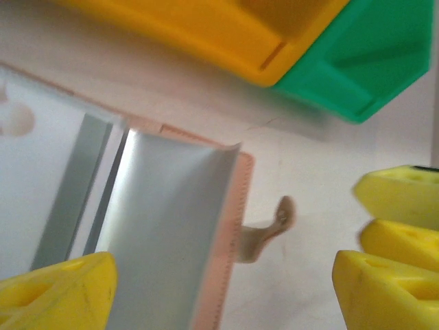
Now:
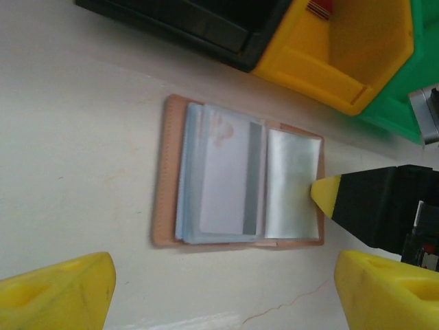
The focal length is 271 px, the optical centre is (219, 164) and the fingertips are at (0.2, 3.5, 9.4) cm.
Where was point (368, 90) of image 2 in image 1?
[286, 48]
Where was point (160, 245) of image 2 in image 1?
out of view
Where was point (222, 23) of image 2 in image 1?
out of view
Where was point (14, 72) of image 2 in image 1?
out of view
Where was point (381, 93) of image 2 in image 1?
[309, 54]
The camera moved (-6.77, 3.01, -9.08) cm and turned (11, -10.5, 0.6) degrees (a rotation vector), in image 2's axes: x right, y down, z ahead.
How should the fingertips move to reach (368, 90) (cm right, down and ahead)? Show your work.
Same point in image 1: (286, 48)
Lens distortion: small
With the camera's turn undone = (286, 48) rotated by (-11, 10.5, -0.6) degrees = (335, 100)
Disparity in x = 335 - 368 = -33 px
Pixels from centre = 335 - 219 = 116 px
Depth = (focal length * move right - pixels from centre * move ahead) / disparity = (271 * (-6.77) - 116 * (-9.08)) / (-33) = (-1834.67 - (-1053.28)) / (-33) = -781.39 / (-33) = 23.7 cm
Right of the camera = (x - centre x) * depth / focal length = (368 - 219) * 23.7 / 271 = 13.0 cm
Down from the camera = (y - centre y) * depth / focal length = (90 - 164) * 23.7 / 271 = -6.5 cm
From the fingertips = (right, down, depth) - fingertips = (13.0, -6.5, 23.7) - (0.2, 3.5, 9.4) = (12.8, -10.0, 14.3) cm
If I closed now, would that point be between the fingertips? no
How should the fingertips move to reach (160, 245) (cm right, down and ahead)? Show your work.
Same point in image 1: out of view, so can't triangulate
Depth: about 17.9 cm
Right of the camera = (x - centre x) * depth / focal length = (160 - 219) * 17.9 / 271 = -3.9 cm
Down from the camera = (y - centre y) * depth / focal length = (245 - 164) * 17.9 / 271 = 5.4 cm
From the fingertips = (right, down, depth) - fingertips = (-3.9, 5.4, 17.9) - (0.2, 3.5, 9.4) = (-4.1, 1.9, 8.5) cm
If I closed now, would that point be between the fingertips? no
